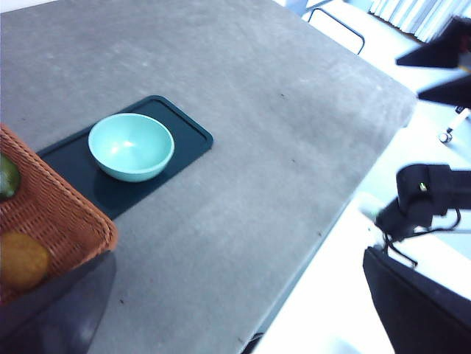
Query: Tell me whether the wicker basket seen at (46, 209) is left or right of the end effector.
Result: left
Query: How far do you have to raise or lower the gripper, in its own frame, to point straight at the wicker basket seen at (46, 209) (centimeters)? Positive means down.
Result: 12.6
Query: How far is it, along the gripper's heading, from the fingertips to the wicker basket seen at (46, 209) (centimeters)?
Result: 29.8
